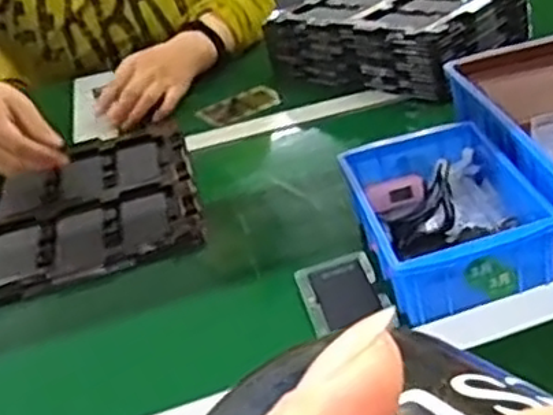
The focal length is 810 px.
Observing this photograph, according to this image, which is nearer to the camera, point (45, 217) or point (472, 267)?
point (472, 267)

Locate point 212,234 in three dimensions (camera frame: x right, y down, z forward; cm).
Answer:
(-5.3, 2.7, 79.5)

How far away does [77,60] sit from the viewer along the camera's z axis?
4.159 feet

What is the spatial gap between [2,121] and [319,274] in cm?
37.8

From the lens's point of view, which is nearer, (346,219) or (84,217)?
(346,219)

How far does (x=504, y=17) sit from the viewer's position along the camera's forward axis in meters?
1.01

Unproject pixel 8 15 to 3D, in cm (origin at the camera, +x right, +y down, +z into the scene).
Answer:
(-34.5, -25.8, 122.9)

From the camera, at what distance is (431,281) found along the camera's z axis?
1.910 ft

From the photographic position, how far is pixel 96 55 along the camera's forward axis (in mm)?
1273

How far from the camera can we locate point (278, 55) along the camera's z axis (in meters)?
1.11

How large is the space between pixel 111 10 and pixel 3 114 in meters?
0.43

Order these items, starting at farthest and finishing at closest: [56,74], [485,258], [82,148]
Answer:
[56,74]
[82,148]
[485,258]

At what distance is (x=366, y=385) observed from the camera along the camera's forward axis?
9.0 cm

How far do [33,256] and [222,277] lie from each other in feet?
0.62

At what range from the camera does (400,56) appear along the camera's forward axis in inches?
37.73

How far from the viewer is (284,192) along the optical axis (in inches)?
33.09

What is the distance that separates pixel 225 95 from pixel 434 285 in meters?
0.61

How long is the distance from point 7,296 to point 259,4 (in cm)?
63.2

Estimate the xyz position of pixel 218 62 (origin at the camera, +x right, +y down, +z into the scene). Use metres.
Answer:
(-0.069, -0.196, 1.157)

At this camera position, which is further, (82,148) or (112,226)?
(82,148)

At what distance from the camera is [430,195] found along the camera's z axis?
0.70 metres

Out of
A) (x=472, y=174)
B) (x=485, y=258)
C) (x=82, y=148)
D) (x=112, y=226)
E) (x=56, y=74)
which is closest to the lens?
(x=485, y=258)
